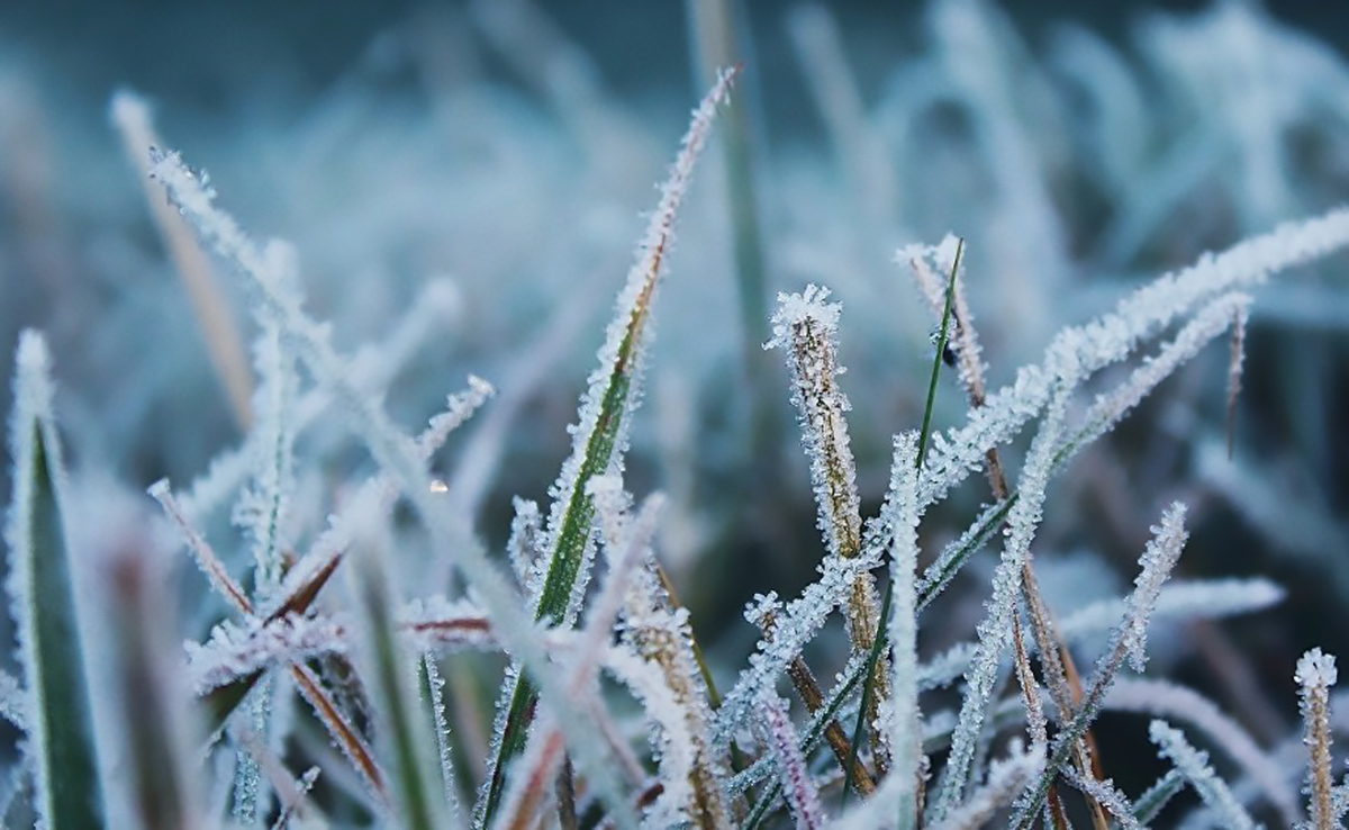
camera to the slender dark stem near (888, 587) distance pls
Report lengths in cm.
17.9 cm.

